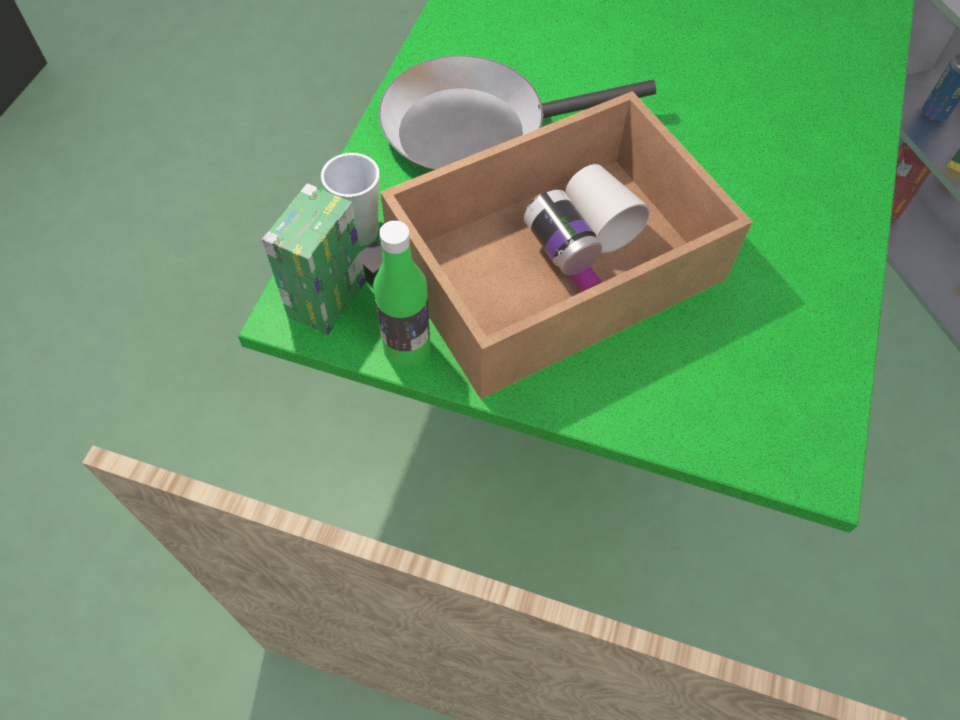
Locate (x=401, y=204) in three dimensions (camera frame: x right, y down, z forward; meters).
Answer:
(-0.100, -0.197, 1.064)

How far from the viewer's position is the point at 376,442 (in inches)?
72.23

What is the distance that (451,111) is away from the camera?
1.279m

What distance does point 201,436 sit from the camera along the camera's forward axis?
72.23 inches

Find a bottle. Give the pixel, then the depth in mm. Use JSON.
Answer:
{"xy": [401, 300], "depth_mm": 931}

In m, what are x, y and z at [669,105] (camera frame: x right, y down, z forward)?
(0.294, -0.394, 1.300)

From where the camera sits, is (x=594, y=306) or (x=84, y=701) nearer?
(x=594, y=306)

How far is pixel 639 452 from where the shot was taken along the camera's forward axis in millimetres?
1001

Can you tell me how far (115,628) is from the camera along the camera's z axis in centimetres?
162.6

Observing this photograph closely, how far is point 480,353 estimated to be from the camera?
0.945 metres

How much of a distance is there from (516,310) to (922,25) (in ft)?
4.603

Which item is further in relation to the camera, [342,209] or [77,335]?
[77,335]

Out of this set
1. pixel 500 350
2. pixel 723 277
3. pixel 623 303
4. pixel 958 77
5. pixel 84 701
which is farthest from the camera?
pixel 958 77

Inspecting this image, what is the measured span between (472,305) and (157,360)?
1.108m

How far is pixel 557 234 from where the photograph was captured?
1.055m

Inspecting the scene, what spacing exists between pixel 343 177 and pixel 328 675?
972 millimetres

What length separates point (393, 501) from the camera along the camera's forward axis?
176.7 centimetres

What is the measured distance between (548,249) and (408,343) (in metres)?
0.221
